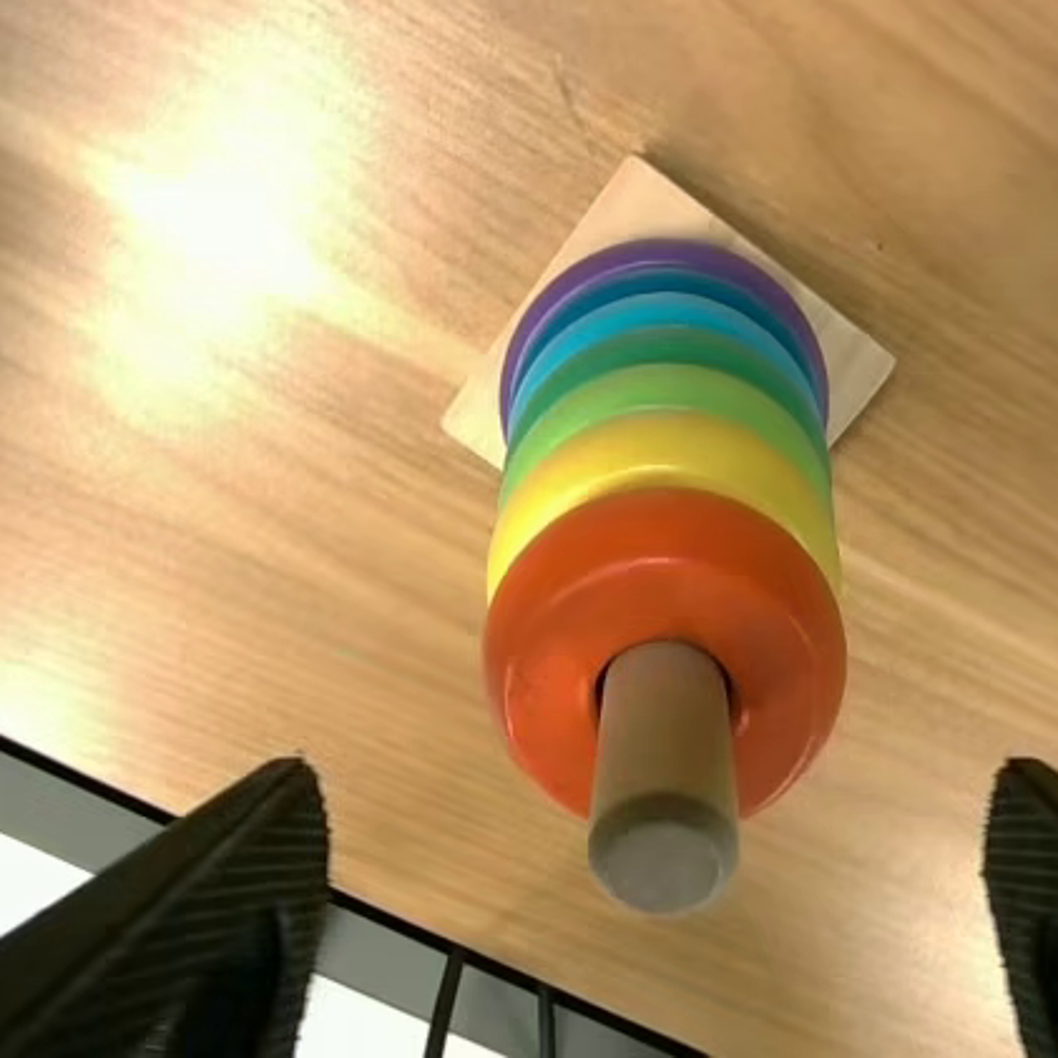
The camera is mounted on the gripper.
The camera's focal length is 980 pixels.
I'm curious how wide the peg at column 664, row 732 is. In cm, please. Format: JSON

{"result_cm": 1.4}

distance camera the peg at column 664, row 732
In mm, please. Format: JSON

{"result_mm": 99}

